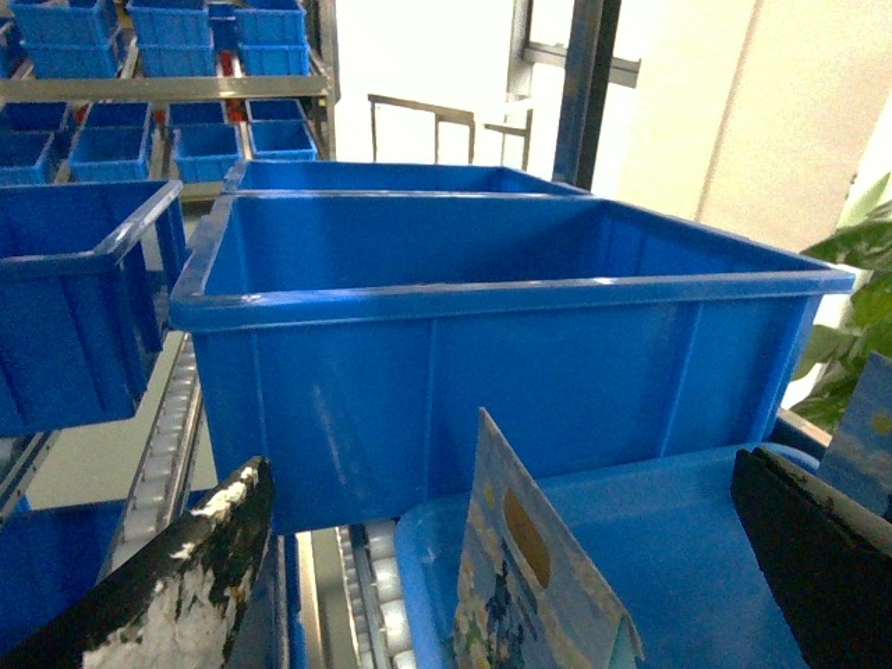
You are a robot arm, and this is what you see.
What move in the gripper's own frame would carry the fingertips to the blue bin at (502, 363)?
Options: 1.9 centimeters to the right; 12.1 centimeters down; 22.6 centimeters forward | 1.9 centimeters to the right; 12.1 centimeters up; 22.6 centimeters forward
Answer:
1.9 centimeters to the right; 12.1 centimeters down; 22.6 centimeters forward
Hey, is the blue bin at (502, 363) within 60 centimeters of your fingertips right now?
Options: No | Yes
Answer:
Yes
